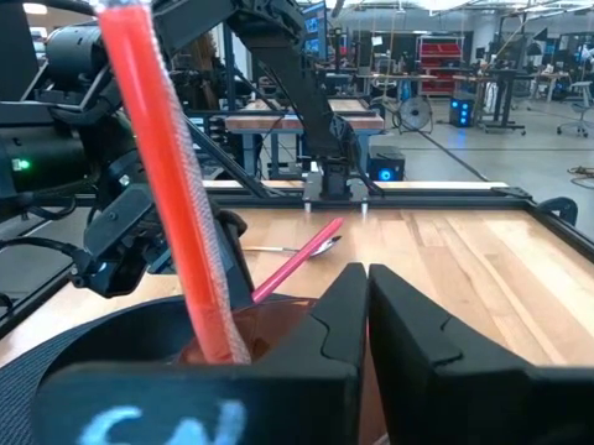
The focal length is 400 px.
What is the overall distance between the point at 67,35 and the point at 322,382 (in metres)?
0.373

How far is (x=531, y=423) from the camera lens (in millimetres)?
34

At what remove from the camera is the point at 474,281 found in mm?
503

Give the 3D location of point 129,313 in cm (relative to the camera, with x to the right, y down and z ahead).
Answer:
(-16.5, 9.0, 40.9)

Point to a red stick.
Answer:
(170, 186)

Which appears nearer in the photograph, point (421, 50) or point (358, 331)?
point (358, 331)

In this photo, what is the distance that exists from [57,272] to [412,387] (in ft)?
1.880

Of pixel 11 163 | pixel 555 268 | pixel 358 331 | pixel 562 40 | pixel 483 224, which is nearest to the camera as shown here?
pixel 358 331

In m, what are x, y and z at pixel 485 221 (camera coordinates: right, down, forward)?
(0.343, -0.001, 0.699)

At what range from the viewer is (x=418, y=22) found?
4240 mm

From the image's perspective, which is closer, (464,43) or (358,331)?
(358,331)

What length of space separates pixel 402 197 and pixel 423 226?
10.8 cm

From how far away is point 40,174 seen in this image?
28.6 centimetres

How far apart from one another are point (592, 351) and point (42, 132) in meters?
0.505

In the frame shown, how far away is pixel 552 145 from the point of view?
4190 millimetres

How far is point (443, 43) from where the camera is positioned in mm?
4275

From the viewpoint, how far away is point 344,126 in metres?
0.724

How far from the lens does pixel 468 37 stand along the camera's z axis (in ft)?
13.858
